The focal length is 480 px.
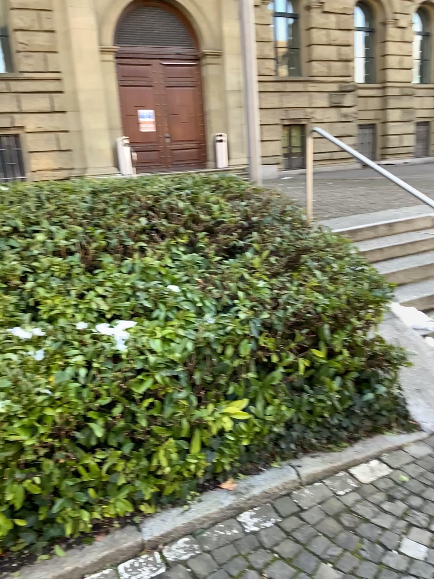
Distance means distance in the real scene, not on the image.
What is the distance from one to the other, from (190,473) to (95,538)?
1.64 ft

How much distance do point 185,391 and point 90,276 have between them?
788mm

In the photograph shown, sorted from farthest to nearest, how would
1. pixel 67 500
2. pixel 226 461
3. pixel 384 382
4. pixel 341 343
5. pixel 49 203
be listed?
pixel 49 203 > pixel 384 382 > pixel 341 343 > pixel 226 461 > pixel 67 500

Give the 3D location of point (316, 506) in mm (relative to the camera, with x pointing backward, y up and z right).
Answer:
(-2273, -1061, 477)

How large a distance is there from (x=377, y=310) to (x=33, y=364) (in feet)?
5.94

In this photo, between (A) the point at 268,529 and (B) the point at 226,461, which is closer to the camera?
(A) the point at 268,529

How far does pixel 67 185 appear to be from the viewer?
3322 millimetres

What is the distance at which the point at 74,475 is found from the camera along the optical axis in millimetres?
2055

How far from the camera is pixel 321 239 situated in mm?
3094

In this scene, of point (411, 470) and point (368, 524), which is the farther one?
point (411, 470)

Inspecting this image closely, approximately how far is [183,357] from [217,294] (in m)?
0.43

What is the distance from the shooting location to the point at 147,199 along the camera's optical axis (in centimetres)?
323

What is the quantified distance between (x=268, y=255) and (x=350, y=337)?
0.69 metres

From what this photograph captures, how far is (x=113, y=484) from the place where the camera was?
2.12m

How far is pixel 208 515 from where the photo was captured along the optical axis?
220cm

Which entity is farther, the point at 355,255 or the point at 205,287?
the point at 355,255

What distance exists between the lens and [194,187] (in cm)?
356

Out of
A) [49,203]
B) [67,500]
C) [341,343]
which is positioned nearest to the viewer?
[67,500]

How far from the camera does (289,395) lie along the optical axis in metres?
2.59

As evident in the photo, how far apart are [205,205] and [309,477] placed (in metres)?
1.81

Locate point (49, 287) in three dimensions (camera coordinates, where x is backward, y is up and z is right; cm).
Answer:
(-236, -2, -82)

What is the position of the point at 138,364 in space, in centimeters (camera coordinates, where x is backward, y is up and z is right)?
(-223, -38, -36)

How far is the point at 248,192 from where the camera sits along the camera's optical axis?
362 centimetres
